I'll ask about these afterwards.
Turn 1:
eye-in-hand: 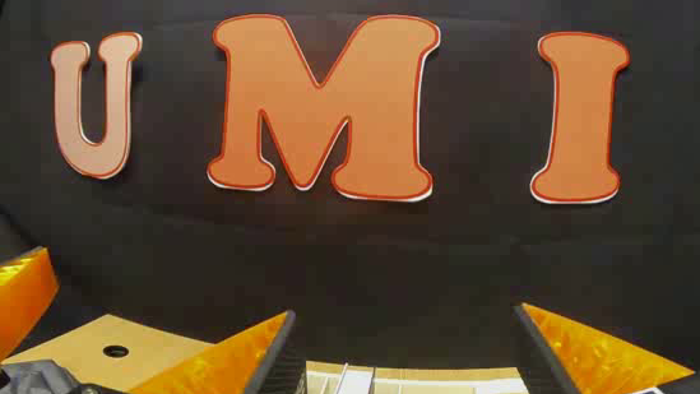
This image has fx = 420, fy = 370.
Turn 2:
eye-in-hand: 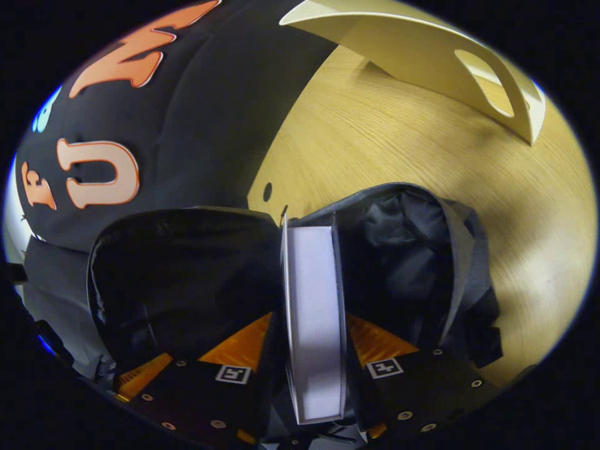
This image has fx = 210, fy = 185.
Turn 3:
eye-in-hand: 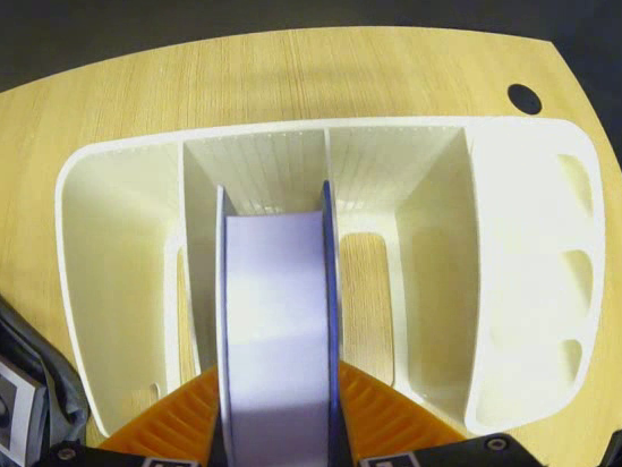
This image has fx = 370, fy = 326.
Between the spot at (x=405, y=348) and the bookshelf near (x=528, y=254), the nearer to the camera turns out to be the bookshelf near (x=528, y=254).
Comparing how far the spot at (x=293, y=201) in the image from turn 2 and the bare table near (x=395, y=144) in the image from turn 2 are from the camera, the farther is the spot at (x=293, y=201) in the image from turn 2.
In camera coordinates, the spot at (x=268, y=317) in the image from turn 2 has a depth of 0.12 m.
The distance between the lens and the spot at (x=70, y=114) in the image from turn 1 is 0.70 m.
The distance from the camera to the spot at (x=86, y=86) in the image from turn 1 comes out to 0.68 m.
